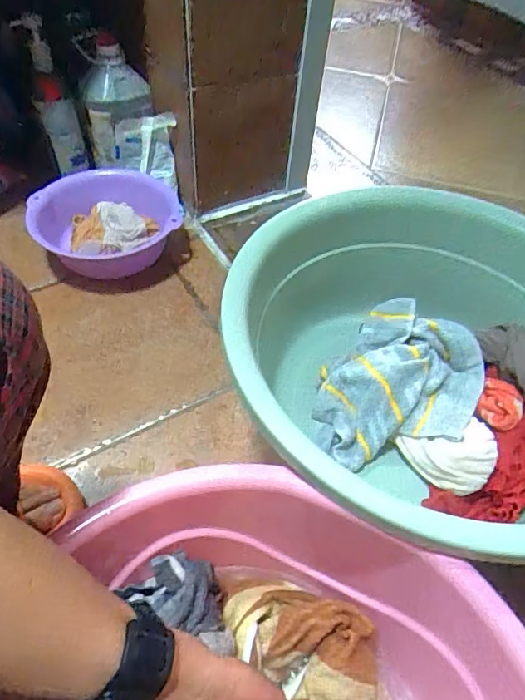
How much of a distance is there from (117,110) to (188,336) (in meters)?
0.433

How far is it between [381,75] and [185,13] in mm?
688

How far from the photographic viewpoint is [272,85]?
0.764 metres

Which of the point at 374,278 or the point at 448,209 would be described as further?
the point at 374,278

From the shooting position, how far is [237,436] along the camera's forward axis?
646 mm

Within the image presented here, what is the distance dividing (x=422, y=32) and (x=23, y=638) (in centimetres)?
179.9

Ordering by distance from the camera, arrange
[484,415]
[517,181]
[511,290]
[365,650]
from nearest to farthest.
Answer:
[365,650] → [484,415] → [511,290] → [517,181]

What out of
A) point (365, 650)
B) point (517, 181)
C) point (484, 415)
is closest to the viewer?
point (365, 650)

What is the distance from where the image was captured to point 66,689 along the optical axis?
289mm

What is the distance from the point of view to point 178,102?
921 mm

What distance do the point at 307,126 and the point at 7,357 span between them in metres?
0.772

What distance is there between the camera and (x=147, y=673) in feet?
1.029

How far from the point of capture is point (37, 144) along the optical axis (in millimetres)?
911

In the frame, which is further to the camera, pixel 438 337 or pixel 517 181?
pixel 517 181

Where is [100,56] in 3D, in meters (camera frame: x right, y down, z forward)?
(-0.277, -0.501, 0.821)

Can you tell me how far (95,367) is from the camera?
70.6 centimetres

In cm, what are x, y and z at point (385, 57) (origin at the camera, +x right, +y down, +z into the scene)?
(30.5, -72.3, 118.8)

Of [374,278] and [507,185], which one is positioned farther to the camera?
[507,185]

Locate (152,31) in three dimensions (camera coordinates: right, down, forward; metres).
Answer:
(-0.184, -0.534, 0.803)

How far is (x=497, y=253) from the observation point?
0.657 metres

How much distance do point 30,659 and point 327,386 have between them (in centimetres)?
45.7

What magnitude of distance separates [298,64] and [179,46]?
7.89 inches

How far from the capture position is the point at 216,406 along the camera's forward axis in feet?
2.209
